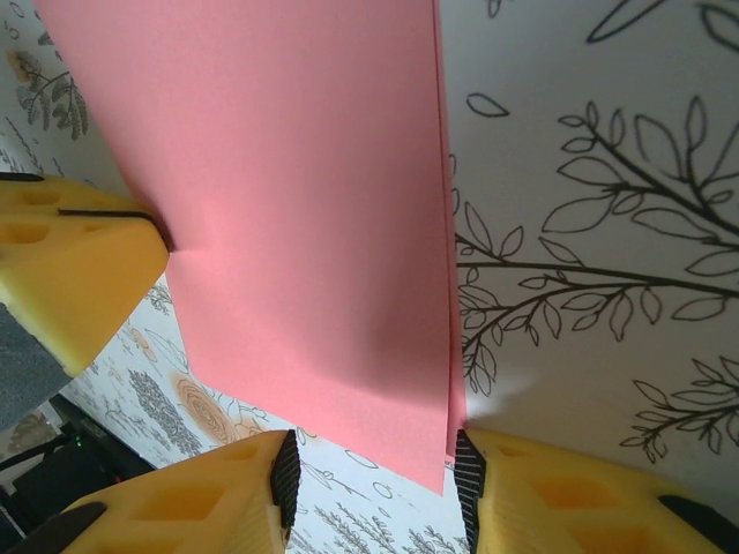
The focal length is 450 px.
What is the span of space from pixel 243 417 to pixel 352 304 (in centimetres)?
9.7

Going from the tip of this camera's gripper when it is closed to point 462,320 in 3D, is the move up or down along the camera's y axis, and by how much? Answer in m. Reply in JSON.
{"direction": "up", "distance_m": 0.028}

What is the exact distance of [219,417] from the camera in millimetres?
180

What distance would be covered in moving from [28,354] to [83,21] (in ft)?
0.25

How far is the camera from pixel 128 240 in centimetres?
11.5

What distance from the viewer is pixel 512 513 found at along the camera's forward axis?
0.204 ft

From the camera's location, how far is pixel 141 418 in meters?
0.27

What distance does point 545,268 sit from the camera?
63mm

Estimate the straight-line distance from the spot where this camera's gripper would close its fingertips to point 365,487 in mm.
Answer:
47

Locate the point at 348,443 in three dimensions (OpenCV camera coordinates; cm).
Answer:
(-0.7, 4.5, 12.2)

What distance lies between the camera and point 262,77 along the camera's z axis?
0.246ft

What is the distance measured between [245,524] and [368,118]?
59 mm

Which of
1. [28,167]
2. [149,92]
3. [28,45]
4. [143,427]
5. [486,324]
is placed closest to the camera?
[486,324]

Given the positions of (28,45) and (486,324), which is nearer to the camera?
(486,324)

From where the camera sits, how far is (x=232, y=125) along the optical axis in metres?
0.09

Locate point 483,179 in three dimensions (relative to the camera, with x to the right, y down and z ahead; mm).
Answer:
(15, -13, 62)

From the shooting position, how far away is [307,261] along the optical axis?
0.301 feet

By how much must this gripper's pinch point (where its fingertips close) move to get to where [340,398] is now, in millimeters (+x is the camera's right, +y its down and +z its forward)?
(-9, -6, 17)

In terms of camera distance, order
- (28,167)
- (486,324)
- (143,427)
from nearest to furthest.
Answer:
1. (486,324)
2. (28,167)
3. (143,427)

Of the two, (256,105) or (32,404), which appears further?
(32,404)

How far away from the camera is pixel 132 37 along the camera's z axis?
9.1cm

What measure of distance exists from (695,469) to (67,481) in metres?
0.44

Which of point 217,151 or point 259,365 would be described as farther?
point 259,365

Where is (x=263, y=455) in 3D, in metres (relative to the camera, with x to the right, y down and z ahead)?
(-0.019, 0.031, 0.077)

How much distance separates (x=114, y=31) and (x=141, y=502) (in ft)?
0.30

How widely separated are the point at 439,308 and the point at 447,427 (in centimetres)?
2.9

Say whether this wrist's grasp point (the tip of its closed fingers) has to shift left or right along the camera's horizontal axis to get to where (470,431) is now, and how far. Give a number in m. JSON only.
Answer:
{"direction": "right", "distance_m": 0.018}
